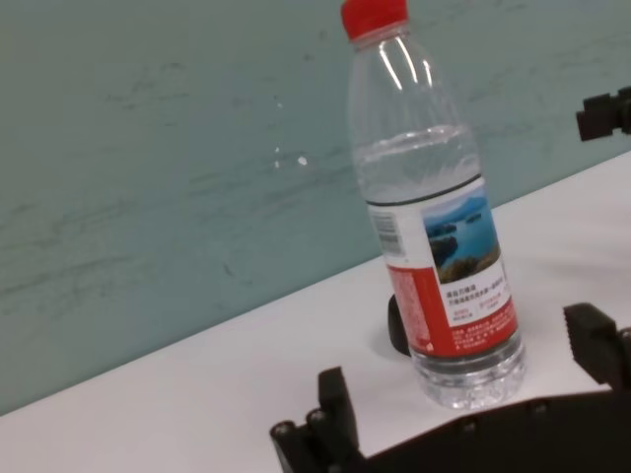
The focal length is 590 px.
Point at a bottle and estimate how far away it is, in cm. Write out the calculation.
Position in the image: (415, 152)
Endpoints: (370, 214), (484, 187)
Size in pixels = √((484 − 370)² + (214 − 187)²) = 117 px
True size ≈ 6.0 cm
Depth = focal length × true size ÷ size in pixels = 590 × 6.0 ÷ 117 = 30.3 cm
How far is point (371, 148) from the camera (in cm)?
30.1
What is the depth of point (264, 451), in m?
0.354
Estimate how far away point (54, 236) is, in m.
0.516
